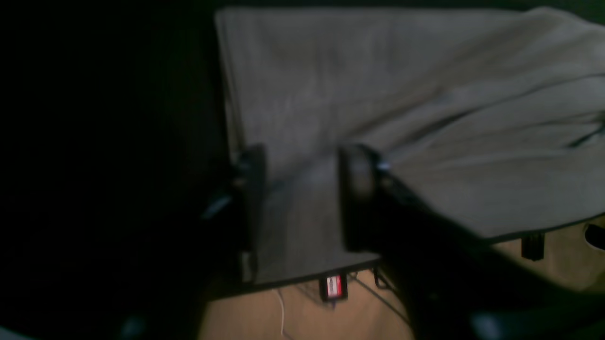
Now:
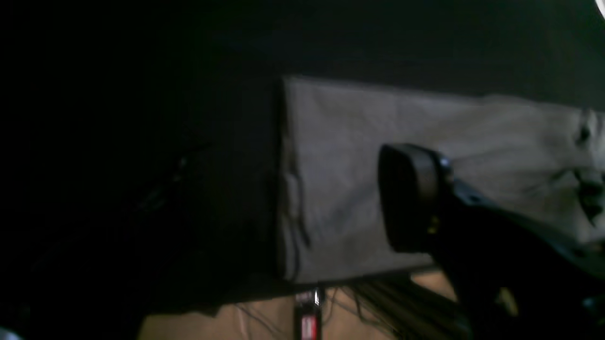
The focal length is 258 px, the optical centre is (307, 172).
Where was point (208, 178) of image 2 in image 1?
[139, 165]
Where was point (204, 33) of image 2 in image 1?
out of view
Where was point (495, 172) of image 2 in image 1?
[535, 120]
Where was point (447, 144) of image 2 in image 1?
[465, 88]
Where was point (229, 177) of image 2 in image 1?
[165, 161]
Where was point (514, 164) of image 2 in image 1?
[564, 107]
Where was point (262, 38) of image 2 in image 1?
out of view
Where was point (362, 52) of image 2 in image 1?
out of view
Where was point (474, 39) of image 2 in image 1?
out of view
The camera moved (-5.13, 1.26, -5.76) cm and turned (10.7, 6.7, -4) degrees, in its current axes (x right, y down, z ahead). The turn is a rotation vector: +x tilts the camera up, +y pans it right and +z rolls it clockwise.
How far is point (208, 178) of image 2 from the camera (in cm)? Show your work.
Same point in image 1: (139, 165)
Lens distortion: small
Corrected for the turn = (139, 165) rotated by (-10.7, -6.7, 4) degrees = (90, 201)
Disparity in x = 90 - 208 = -118 px
Pixels from centre = 90 - 307 = -217 px
Depth = (focal length * move right - pixels from centre * move ahead) / disparity = (258 * (-5.13) - (-217) * (-5.76)) / (-118) = (-1323.54 - 1249.92) / (-118) = -2573.46 / (-118) = 21.8 cm
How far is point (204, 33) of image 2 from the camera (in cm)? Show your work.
Same point in image 1: out of view, so can't triangulate
Estimated depth ≈ 22.7 cm
